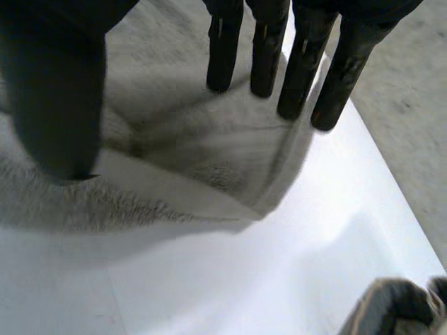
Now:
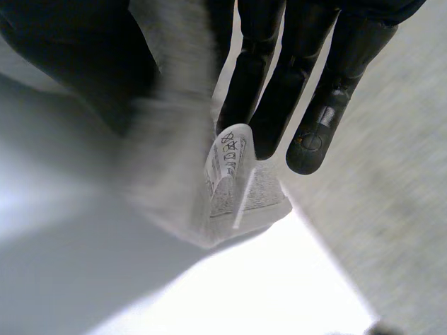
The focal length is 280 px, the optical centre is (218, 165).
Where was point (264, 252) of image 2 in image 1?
[341, 192]
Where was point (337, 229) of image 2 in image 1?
[433, 192]
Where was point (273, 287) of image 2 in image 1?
[344, 222]
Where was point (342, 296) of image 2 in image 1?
[420, 256]
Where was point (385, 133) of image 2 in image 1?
out of view
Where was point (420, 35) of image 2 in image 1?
out of view
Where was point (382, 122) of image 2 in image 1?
out of view
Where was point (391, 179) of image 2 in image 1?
out of view
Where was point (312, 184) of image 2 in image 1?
[413, 140]
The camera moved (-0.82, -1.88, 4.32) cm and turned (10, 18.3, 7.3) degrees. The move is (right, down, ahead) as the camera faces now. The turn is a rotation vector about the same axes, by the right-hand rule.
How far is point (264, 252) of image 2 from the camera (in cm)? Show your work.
Match in image 1: (341, 192)
Lens distortion: small
With the camera's turn undone = (341, 192) rotated by (-10, -18.3, -7.3) degrees = (252, 229)
Shift in y = 229 - 252 = -23 px
Pixels from centre = 229 - 165 = 64 px
Depth = (focal length * move down - pixels from centre * move ahead) / shift = (280 * (-1.88) - 64 * 4.32) / (-23) = (-526.4 - 276.48) / (-23) = -802.88 / (-23) = 34.9 cm
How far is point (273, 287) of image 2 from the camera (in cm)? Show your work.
Match in image 1: (344, 222)
Lens distortion: small
With the camera's turn undone = (344, 222) rotated by (-10, -18.3, -7.3) degrees = (259, 257)
Shift in y = 257 - 287 = -30 px
Pixels from centre = 257 - 165 = 92 px
Depth = (focal length * move down - pixels from centre * move ahead) / shift = (280 * (-1.88) - 92 * 4.32) / (-30) = (-526.4 - 397.44) / (-30) = -923.84 / (-30) = 30.8 cm
